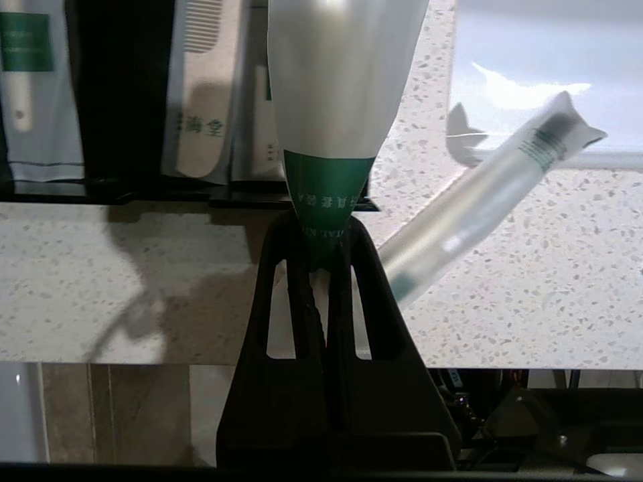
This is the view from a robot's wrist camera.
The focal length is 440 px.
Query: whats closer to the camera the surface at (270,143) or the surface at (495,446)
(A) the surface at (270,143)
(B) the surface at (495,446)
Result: (A) the surface at (270,143)
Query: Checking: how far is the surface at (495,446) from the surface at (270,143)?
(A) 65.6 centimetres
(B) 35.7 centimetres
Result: (B) 35.7 centimetres
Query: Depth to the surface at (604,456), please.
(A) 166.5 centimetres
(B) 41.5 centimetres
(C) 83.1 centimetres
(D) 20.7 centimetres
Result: (B) 41.5 centimetres
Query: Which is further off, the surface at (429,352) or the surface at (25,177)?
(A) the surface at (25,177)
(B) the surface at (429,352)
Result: (B) the surface at (429,352)
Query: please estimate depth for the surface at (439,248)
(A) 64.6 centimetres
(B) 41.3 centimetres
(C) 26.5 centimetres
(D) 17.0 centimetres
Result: (C) 26.5 centimetres
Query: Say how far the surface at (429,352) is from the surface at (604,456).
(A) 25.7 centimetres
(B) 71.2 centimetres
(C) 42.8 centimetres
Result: (A) 25.7 centimetres
